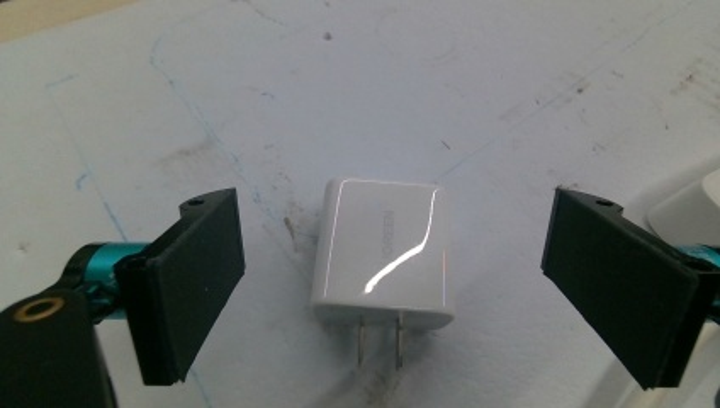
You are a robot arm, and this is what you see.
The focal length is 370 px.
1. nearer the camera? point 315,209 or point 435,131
point 315,209
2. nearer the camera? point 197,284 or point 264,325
point 197,284
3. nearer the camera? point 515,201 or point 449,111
point 515,201
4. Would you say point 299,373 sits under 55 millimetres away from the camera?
No.
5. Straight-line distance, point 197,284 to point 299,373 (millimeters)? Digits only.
68
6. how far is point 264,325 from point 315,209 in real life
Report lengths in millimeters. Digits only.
52
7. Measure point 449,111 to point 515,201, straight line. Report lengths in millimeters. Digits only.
60
